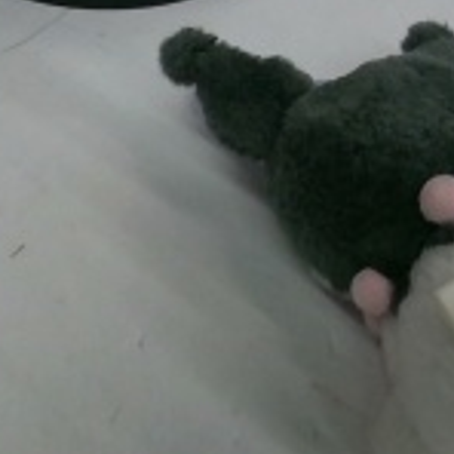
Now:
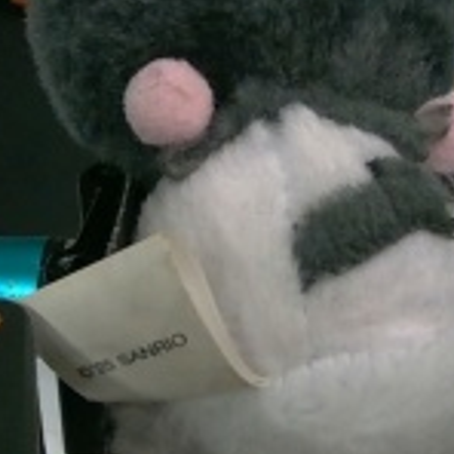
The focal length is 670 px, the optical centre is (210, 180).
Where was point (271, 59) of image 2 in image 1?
moved
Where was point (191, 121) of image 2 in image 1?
moved
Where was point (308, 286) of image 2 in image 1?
moved
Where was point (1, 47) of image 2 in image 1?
out of view
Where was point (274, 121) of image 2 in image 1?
moved
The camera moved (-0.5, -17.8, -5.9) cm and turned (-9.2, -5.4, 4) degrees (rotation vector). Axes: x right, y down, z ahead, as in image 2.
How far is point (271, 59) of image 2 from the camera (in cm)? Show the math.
Same point in image 1: it moved, so can't triangulate
Estimated depth: about 6.8 cm
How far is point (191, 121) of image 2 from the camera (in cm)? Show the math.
Same point in image 1: it moved, so can't triangulate
Estimated depth: about 6.7 cm
